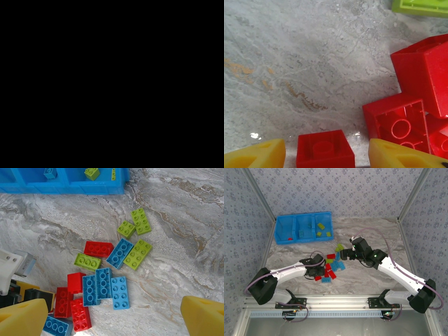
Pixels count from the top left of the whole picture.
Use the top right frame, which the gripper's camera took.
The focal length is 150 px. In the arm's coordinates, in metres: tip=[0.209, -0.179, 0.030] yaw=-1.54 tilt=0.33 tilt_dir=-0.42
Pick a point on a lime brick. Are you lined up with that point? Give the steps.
Lime brick: at (420, 4)
Spot straight below the gripper: (326, 147)
Error right in the image ≈ 0.059 m
Error up in the image ≈ 0.085 m
Image right, in the arm's axes = (cos(yaw), sin(yaw)) = (cos(-1.54), sin(-1.54)) = (0.031, -1.000)
Image up, in the arm's axes = (-sin(yaw), cos(yaw)) = (1.000, 0.031)
Move = error right × image right + error up × image up = 0.059 × (0.031, -1.000) + 0.085 × (1.000, 0.031) = (0.087, -0.056) m
New position = tip + move = (0.209, -0.179) + (0.087, -0.056) = (0.296, -0.235) m
Length of the move = √(0.087² + (-0.056)²) = 0.103 m
Lined up (within 0.02 m)? 0.103 ≥ 0.02, so no
